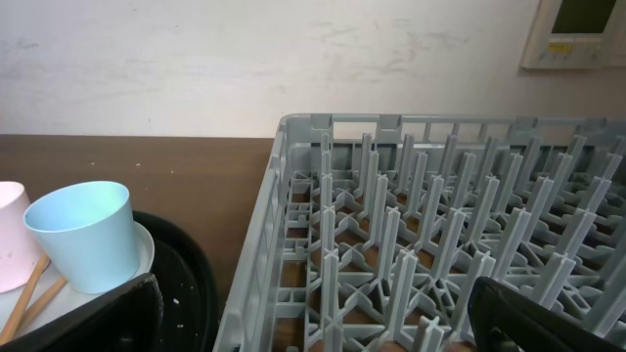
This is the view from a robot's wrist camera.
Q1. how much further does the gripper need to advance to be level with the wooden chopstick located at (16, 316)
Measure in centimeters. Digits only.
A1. 10.4

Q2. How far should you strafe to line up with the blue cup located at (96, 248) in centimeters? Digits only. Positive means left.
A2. 17.9

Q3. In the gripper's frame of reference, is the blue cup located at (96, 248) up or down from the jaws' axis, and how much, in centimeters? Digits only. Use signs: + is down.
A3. 9.3

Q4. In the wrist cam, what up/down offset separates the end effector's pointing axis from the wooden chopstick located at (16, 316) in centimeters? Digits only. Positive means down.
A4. 13.0

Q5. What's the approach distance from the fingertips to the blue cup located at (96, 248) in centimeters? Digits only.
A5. 13.9

